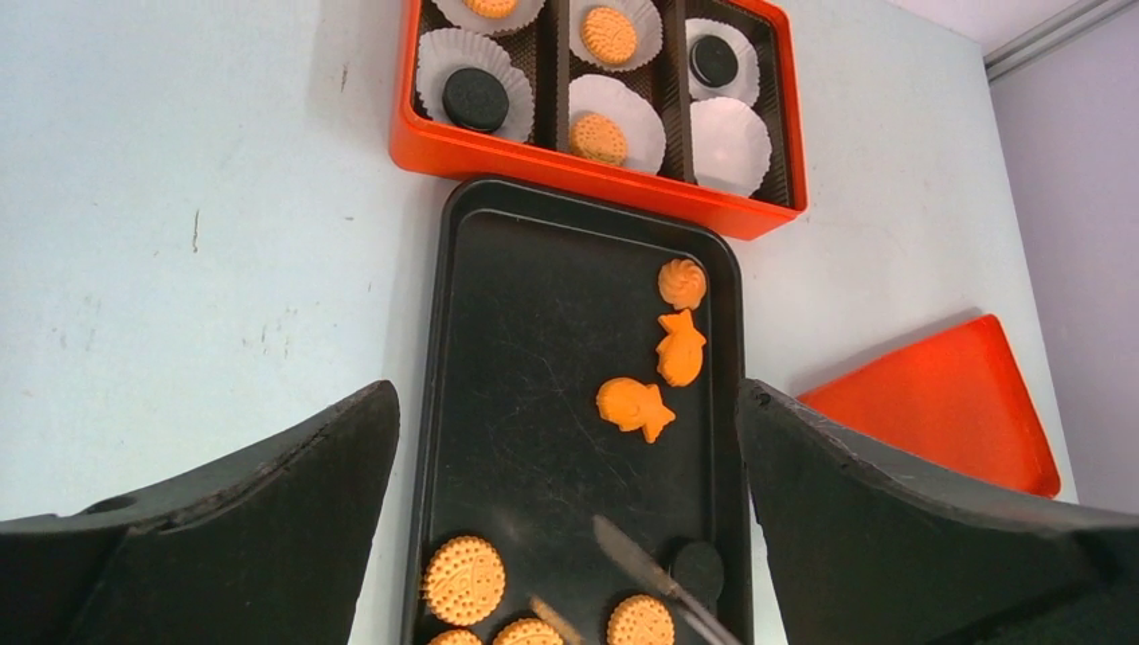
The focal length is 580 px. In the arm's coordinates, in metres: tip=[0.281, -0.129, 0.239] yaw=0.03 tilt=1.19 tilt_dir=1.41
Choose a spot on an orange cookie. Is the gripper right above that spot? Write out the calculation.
Orange cookie: pixel (464, 585)
Going straight down, the gripper lands at: (414, 443)
Offset right in the picture ≈ 0.036 m
Offset up in the picture ≈ -0.079 m
Picture right, in the arm's axes = (cos(yaw), sin(yaw)) = (cos(0.03), sin(0.03)) = (1.000, 0.030)
Picture up, in the arm's axes = (-sin(yaw), cos(yaw)) = (-0.030, 1.000)
Move = offset right · picture right + offset up · picture up = 0.036 · (1.000, 0.030) + (-0.079) · (-0.030, 1.000) = (0.038, -0.078) m
New position = tip + move = (0.281, -0.129) + (0.038, -0.078) = (0.319, -0.207) m
Distance to move = √(0.038² + (-0.078)²) = 0.087 m
Lined up (within 0.02 m)? 0.087 ≥ 0.02, so no
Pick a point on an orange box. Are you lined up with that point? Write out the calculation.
Orange box: pixel (437, 148)
Going straight down, the gripper lands at: (414, 443)
Offset right in the picture ≈ -0.003 m
Offset up in the picture ≈ 0.177 m
Picture right, in the arm's axes = (cos(yaw), sin(yaw)) = (cos(0.03), sin(0.03)) = (1.000, 0.030)
Picture up, in the arm's axes = (-sin(yaw), cos(yaw)) = (-0.030, 1.000)
Move = offset right · picture right + offset up · picture up = -0.003 · (1.000, 0.030) + 0.177 · (-0.030, 1.000) = (-0.008, 0.177) m
New position = tip + move = (0.281, -0.129) + (-0.008, 0.177) = (0.273, 0.048) m
Distance to move = √((-0.008)² + 0.177²) = 0.177 m
Lined up (within 0.02 m)? 0.177 ≥ 0.02, so no
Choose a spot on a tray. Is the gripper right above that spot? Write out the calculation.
Tray: pixel (551, 305)
Going straight down, the gripper lands at: (414, 443)
Offset right in the picture ≈ 0.092 m
Offset up in the picture ≈ 0.099 m
Picture right, in the arm's axes = (cos(yaw), sin(yaw)) = (cos(0.03), sin(0.03)) = (1.000, 0.030)
Picture up, in the arm's axes = (-sin(yaw), cos(yaw)) = (-0.030, 1.000)
Move = offset right · picture right + offset up · picture up = 0.092 · (1.000, 0.030) + 0.099 · (-0.030, 1.000) = (0.089, 0.102) m
New position = tip + move = (0.281, -0.129) + (0.089, 0.102) = (0.370, -0.027) m
Distance to move = √(0.089² + 0.102²) = 0.135 m
Lined up (within 0.02 m)? 0.135 ≥ 0.02, so no
